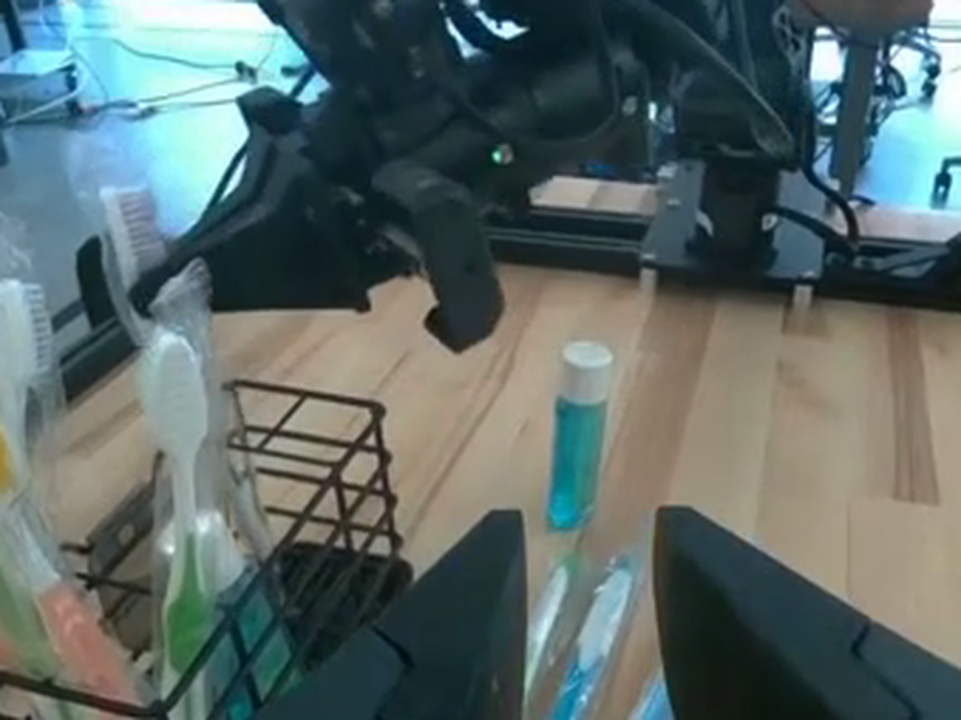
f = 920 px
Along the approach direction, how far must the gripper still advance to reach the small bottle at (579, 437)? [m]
0.29 m

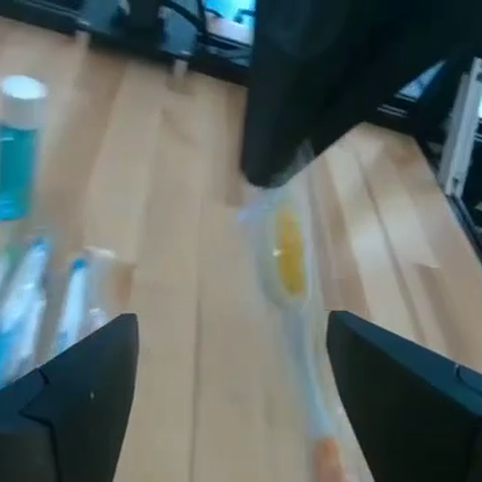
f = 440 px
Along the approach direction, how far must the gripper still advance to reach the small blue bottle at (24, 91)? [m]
0.15 m

